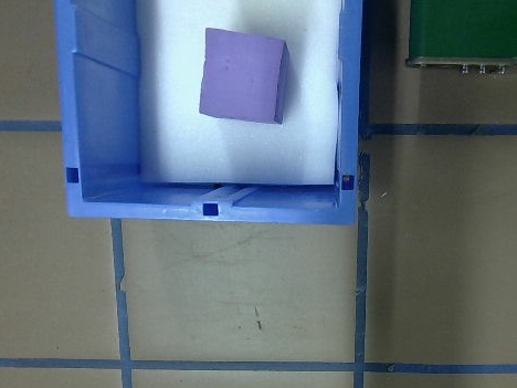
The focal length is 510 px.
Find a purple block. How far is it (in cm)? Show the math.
Position in the image: (243, 84)
Endpoints: (239, 118), (248, 35)
Size in the image = √((248 − 239)² + (118 − 35)²) = 83 px
Actual size ≈ 6.1 cm
Depth = focal length × actual size / size in the image = 510 × 6.1 / 83 = 37.5 cm
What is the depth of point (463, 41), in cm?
39.8
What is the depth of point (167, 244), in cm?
50.9
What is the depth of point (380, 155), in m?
0.487
